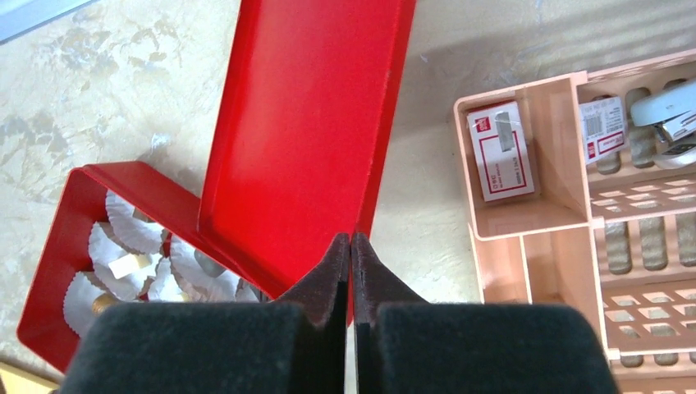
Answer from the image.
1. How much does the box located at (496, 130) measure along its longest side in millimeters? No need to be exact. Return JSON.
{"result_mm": 68}
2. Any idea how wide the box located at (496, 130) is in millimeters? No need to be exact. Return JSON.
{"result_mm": 36}
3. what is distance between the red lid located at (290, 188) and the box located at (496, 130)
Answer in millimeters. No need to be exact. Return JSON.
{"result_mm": 158}
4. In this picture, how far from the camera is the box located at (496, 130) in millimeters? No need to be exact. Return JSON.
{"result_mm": 265}
